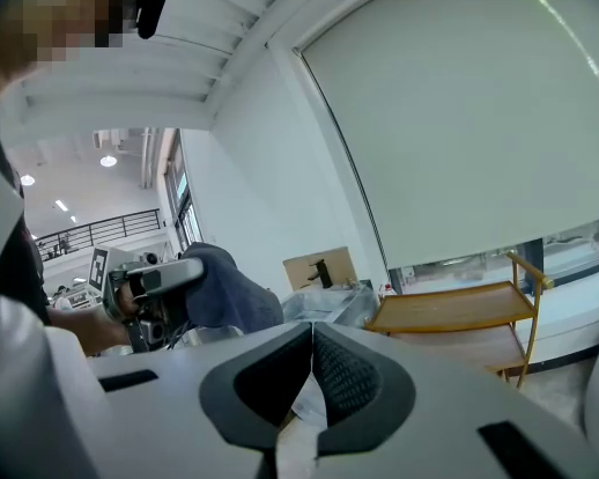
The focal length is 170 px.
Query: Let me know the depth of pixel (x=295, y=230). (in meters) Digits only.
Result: 1.253
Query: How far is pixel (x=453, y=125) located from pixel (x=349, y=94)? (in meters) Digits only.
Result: 0.696
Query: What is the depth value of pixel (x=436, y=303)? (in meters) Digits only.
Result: 0.635
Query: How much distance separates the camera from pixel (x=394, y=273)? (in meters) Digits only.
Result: 1.136
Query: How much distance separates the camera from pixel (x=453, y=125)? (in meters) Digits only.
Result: 0.617
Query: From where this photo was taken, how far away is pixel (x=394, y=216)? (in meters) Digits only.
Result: 0.967
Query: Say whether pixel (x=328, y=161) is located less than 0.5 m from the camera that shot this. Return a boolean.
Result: False
